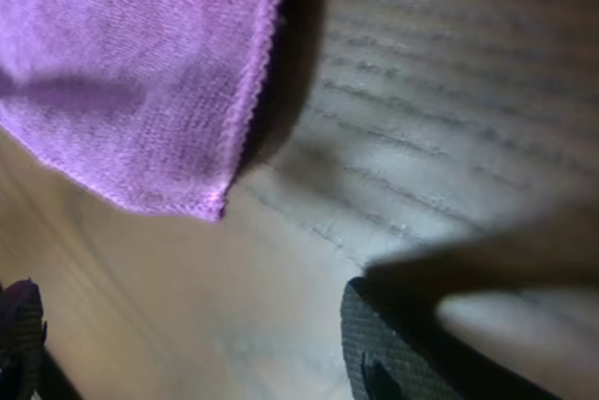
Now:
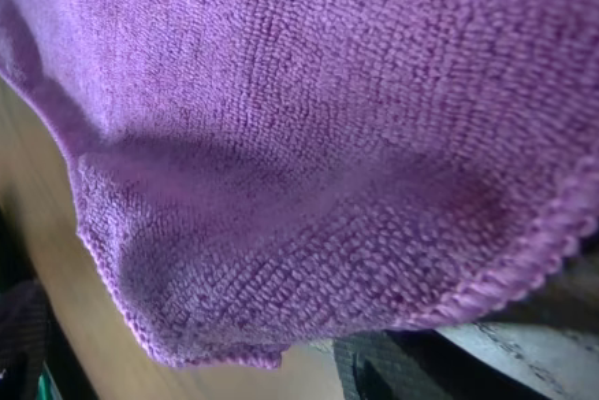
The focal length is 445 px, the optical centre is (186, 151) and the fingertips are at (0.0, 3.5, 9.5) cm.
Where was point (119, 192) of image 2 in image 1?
[42, 116]
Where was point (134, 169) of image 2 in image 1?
[46, 95]
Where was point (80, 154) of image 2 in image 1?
out of view
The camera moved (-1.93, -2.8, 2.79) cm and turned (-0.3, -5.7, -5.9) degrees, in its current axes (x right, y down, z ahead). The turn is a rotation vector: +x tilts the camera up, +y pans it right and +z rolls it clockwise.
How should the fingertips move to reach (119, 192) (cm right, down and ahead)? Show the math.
Same point in image 1: (42, 116)
Lens distortion: small
Without the rotation = (42, 116) rotated by (0.3, 5.7, 5.9) degrees = (94, 103)
Parallax in y = 103 - 192 = -89 px
Pixels from centre = 103 - 151 = -48 px
Depth = (focal length * move down - pixels from centre * move ahead) / parallax = (445 * (-2.8) - (-48) * 2.79) / (-89) = (-1246 - (-133.92)) / (-89) = -1112.08 / (-89) = 12.5 cm
Right of the camera = (x - centre x) * depth / focal length = (119 - 186) * 12.5 / 445 = -1.9 cm
Down from the camera = (y - centre y) * depth / focal length = (192 - 151) * 12.5 / 445 = 1.2 cm
From the fingertips = (right, down, depth) - fingertips = (-1.9, 1.2, 12.5) - (0.0, 3.5, 9.5) = (-1.9, -2.3, 3.0) cm
If I closed now, would that point be between the fingertips? no
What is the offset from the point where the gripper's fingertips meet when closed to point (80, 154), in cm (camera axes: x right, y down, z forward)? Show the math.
Same point in image 1: out of view, so can't triangulate
Estimated depth ~ 17.0 cm
Right of the camera = (x - centre x) * depth / focal length = (80 - 186) * 17.0 / 445 = -4.0 cm
Down from the camera = (y - centre y) * depth / focal length = (154 - 151) * 17.0 / 445 = 0.1 cm
From the fingertips = (right, down, depth) - fingertips = (-4.0, 0.1, 17.0) - (0.0, 3.5, 9.5) = (-4.0, -3.4, 7.5) cm
If I closed now, would that point be between the fingertips? no
